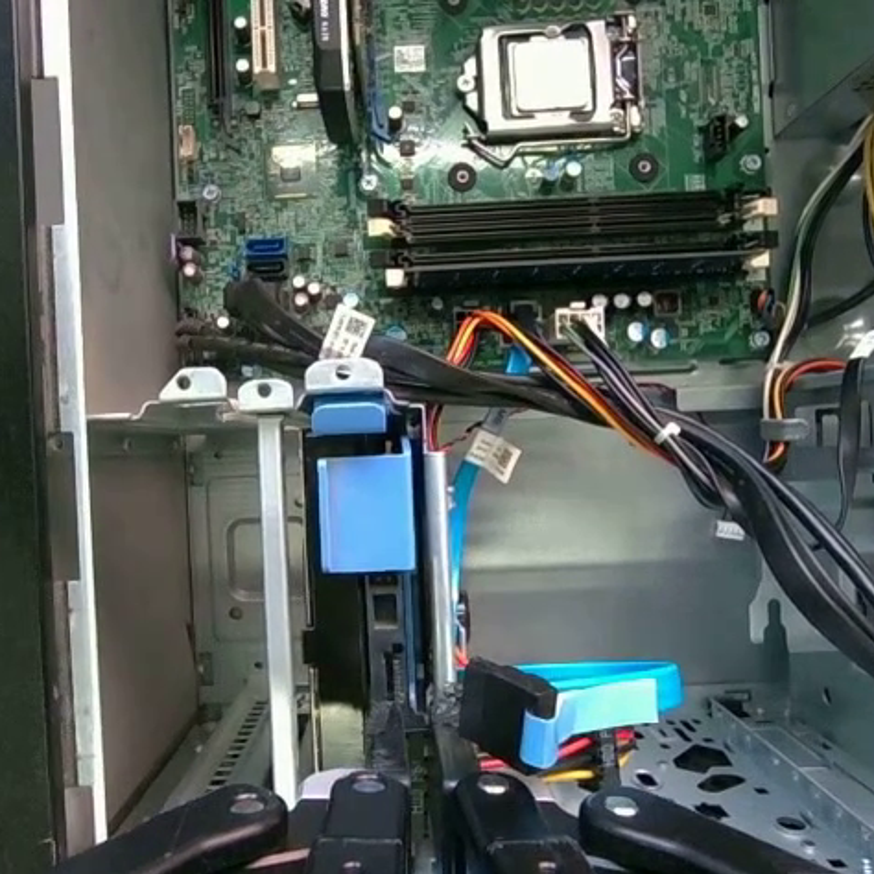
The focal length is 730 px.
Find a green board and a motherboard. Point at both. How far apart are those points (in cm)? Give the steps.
Green board: pixel (699, 45), depth ≈ 29.9 cm
Motherboard: pixel (413, 165), depth ≈ 30.2 cm
Difference in the image plane ≈ 12.8 cm
Depth difference = 30.2 - 29.9 = 0.3 cm
Total distance = sqrt(difference in the image plane^2 + depth difference^2) = sqrt(12.8^2 + 0.3^2) = 12.8 cm
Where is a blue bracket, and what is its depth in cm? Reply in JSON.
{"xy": [602, 692], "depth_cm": 12.5}
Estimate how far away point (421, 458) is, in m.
0.174
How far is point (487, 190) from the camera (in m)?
0.301
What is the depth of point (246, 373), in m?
0.296
